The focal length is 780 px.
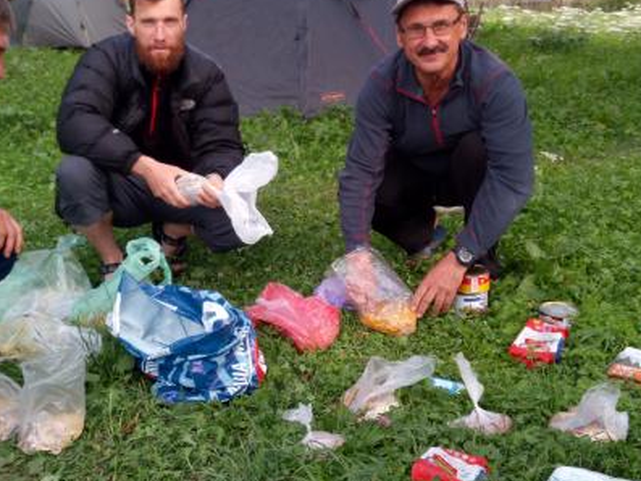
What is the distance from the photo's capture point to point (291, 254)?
13.0ft

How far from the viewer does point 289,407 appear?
2664 millimetres

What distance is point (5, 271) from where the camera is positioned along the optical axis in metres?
2.67

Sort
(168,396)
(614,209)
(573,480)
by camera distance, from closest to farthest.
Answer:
1. (573,480)
2. (168,396)
3. (614,209)

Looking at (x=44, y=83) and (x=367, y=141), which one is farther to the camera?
(x=44, y=83)

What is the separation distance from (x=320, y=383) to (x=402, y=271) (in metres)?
1.15

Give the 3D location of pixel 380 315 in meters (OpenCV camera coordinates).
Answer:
(0.24, 0.31, 3.24)

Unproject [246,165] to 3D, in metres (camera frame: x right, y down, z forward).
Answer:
(-0.30, -0.31, 3.14)

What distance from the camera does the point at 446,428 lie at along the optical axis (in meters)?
2.48

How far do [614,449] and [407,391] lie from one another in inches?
25.5

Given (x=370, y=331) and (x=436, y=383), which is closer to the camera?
(x=436, y=383)

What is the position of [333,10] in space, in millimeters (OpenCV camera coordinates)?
(114, -2217, 7507)

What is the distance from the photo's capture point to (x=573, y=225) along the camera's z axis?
431 centimetres

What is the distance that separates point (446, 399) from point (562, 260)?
146 centimetres

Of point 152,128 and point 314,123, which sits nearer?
point 152,128

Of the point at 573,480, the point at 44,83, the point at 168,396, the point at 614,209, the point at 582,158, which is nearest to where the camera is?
the point at 573,480

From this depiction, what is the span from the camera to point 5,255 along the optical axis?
2606 millimetres

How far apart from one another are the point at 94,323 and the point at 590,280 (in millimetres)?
2227

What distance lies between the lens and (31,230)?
417cm

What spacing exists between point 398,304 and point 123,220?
1.32m

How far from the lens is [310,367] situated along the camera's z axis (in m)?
2.94

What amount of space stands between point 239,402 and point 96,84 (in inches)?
62.5

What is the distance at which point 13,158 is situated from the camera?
5.65m
